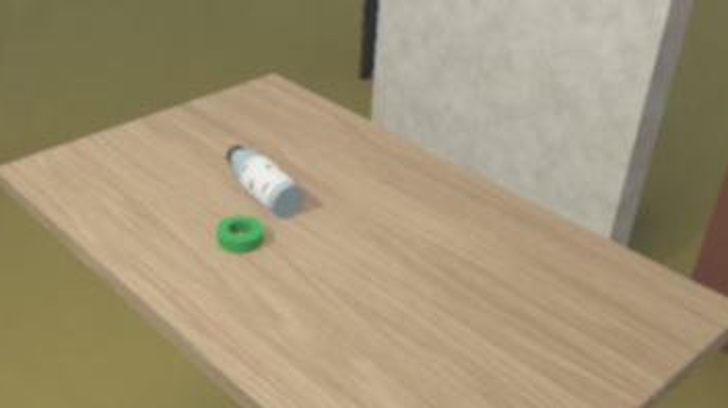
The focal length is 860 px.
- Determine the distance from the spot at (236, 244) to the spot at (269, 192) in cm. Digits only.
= 9.7
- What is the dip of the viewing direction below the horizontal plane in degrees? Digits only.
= 32
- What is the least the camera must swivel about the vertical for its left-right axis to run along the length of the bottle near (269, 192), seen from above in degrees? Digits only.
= 55
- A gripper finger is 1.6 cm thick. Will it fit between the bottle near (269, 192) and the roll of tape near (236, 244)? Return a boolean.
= True
